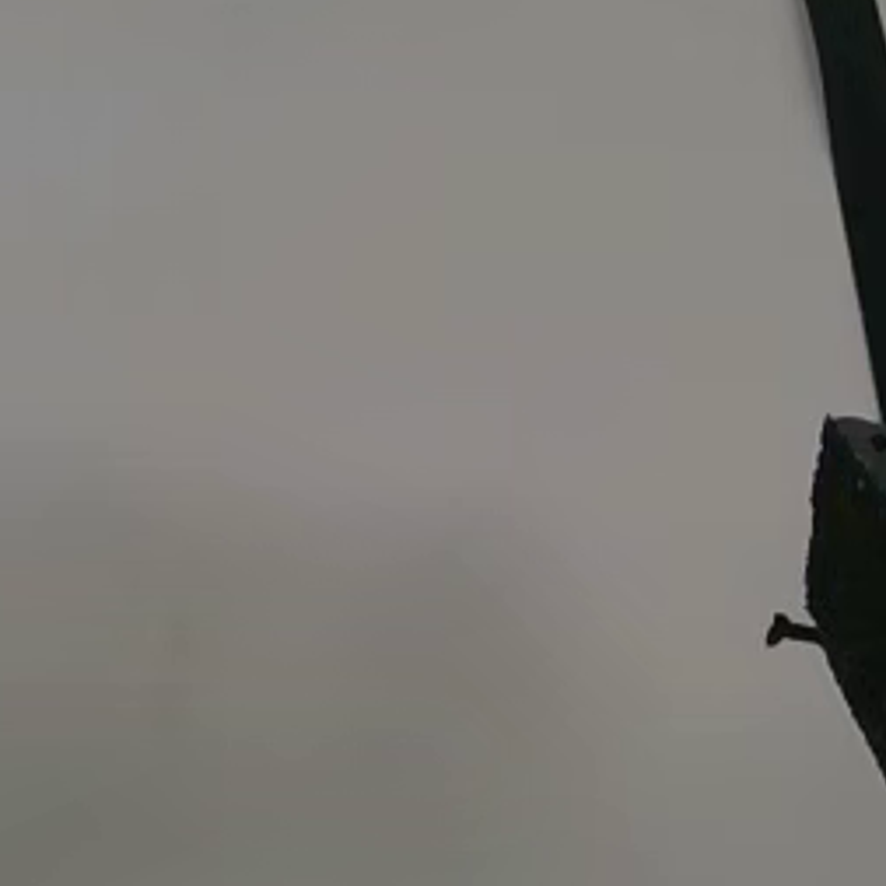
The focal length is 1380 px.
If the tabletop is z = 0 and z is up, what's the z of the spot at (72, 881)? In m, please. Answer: 0.000 metres
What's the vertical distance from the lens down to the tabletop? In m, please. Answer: 0.270 metres
